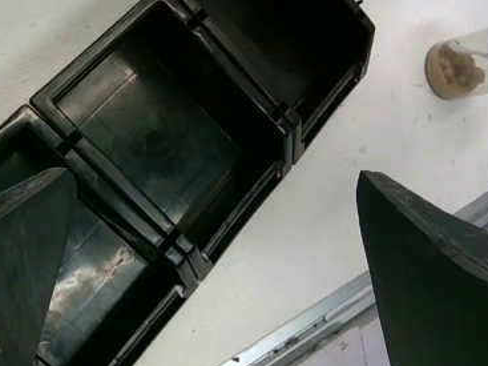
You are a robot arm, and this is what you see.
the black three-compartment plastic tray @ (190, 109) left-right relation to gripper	left
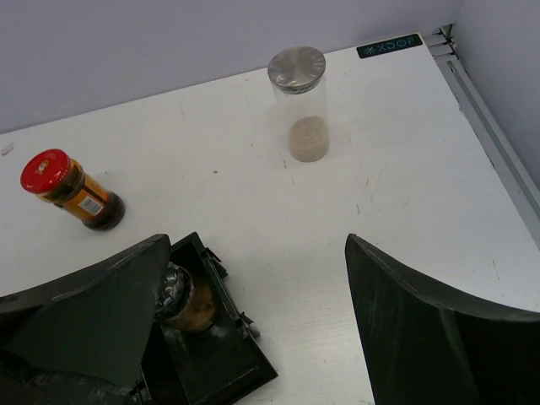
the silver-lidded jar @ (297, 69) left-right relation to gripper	right
